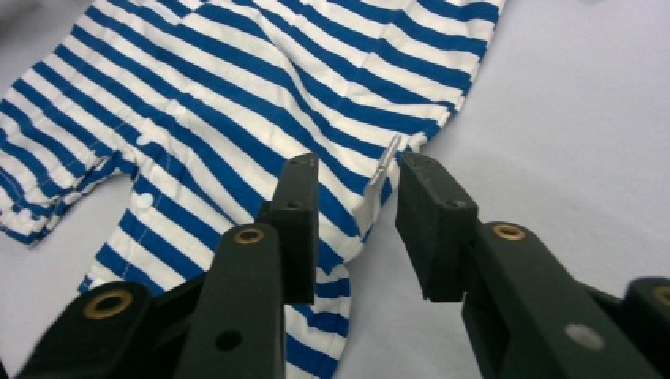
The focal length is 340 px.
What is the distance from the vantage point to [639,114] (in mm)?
136

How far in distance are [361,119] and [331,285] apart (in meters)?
0.09

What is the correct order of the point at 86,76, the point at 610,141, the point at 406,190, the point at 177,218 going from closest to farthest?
the point at 406,190
the point at 610,141
the point at 177,218
the point at 86,76

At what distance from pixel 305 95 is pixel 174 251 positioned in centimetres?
10.5

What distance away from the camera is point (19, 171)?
0.742 feet

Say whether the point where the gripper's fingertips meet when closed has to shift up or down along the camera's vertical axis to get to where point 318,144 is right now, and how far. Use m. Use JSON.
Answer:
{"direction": "up", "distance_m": 0.027}

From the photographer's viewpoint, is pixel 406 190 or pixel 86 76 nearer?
pixel 406 190

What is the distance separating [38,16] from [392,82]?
12.62 inches

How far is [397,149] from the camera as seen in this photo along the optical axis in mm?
158

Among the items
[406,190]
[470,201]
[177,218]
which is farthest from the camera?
[177,218]

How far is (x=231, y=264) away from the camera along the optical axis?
2.55 inches

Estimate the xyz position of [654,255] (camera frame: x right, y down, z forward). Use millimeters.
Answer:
(112, 23, 119)

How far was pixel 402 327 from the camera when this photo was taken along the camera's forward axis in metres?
0.13

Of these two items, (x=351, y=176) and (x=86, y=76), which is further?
(x=86, y=76)

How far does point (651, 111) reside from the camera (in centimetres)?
13.6

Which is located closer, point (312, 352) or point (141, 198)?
point (312, 352)

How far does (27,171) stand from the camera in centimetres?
22.5

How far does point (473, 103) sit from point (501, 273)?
0.12 meters

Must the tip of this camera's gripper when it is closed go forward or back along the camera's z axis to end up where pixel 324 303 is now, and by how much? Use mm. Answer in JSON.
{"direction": "forward", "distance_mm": 25}

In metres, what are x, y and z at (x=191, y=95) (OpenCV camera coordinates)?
(-0.085, -0.056, 0.206)

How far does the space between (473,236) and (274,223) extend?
4.5cm

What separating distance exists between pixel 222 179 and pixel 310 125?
0.166ft

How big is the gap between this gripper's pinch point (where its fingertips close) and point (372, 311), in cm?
5.1

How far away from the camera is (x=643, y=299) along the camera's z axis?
0.185ft

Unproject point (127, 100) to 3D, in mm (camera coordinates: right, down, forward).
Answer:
(-135, -58, 223)

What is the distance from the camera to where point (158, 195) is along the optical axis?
0.18 metres

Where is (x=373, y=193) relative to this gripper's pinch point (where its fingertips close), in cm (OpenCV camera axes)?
(0.7, -0.5, 3.0)
